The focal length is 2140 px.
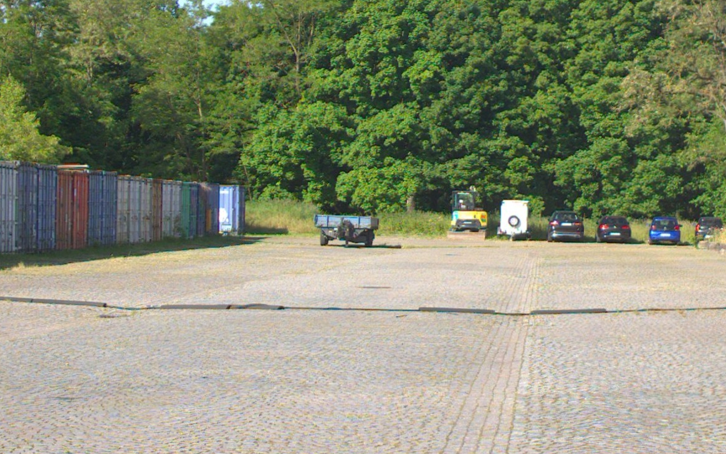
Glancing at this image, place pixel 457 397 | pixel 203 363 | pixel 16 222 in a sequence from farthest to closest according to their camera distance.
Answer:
pixel 16 222
pixel 203 363
pixel 457 397

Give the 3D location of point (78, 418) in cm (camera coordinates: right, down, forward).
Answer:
(-198, 132, 1487)

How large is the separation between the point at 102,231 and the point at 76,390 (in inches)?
2068

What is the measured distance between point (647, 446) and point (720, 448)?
0.49 metres

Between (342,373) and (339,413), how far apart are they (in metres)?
3.94

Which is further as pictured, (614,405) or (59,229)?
(59,229)

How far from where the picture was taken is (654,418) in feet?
52.4

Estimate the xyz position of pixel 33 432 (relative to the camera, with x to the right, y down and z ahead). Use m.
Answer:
(-2.10, 1.30, 13.63)

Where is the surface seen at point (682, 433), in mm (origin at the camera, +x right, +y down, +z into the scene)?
(2221, 1422, 14809)

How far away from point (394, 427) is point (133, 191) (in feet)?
197

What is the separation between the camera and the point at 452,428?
595 inches

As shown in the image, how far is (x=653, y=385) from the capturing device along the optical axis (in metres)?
19.1

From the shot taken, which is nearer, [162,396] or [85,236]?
[162,396]

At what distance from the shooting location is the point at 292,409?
1582 cm

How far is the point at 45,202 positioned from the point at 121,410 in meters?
46.2

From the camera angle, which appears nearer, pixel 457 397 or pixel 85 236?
pixel 457 397

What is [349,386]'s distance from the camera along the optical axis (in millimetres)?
18314

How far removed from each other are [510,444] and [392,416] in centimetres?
157

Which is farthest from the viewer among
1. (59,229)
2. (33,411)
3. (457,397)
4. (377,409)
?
(59,229)

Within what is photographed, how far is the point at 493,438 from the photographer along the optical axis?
1461 centimetres

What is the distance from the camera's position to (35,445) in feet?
43.0

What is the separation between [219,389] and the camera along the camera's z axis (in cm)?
1732

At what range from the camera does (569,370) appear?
21172 mm
